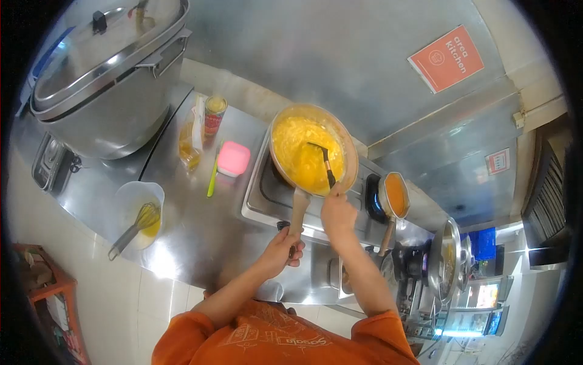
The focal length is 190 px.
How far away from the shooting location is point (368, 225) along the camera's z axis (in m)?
0.706

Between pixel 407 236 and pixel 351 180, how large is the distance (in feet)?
2.718

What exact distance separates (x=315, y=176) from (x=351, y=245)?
278 millimetres

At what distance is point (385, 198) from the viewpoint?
2.169 ft

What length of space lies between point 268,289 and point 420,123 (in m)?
0.990

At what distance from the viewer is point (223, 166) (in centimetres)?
57.9

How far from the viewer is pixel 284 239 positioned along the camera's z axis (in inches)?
15.16

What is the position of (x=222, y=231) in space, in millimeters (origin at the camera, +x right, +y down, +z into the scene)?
(-243, 157, 617)

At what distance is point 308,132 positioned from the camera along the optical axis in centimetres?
58.6

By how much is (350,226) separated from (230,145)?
445mm

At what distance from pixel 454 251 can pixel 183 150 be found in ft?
5.240

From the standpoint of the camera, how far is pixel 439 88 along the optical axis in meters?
0.479

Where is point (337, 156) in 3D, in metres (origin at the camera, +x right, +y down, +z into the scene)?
(0.157, -0.105, 0.618)

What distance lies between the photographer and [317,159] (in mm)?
587

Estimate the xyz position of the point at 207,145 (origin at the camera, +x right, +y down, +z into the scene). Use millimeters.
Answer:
(-325, -163, 663)

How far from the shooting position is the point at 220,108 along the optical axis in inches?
19.82

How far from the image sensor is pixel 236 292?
32.9 cm
